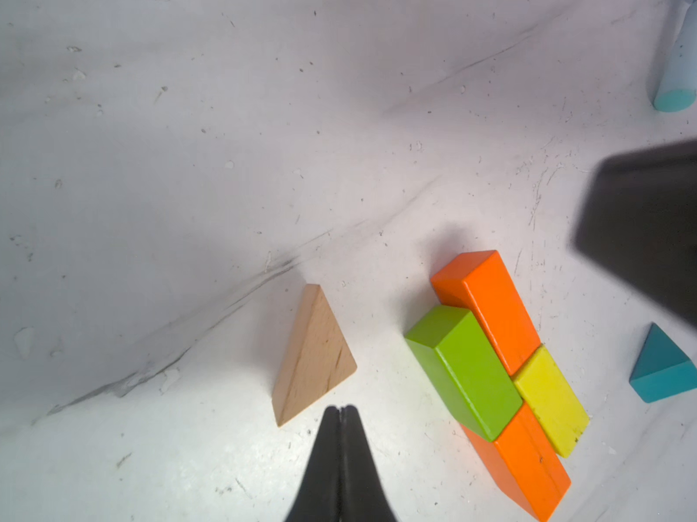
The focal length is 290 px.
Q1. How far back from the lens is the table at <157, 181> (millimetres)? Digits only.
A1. 134

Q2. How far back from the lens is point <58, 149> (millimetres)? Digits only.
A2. 121

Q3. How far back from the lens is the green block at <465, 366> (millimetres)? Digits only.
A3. 153

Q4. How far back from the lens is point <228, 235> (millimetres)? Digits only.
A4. 143

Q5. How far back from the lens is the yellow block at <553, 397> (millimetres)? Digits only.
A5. 173

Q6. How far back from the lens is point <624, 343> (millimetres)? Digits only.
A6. 247

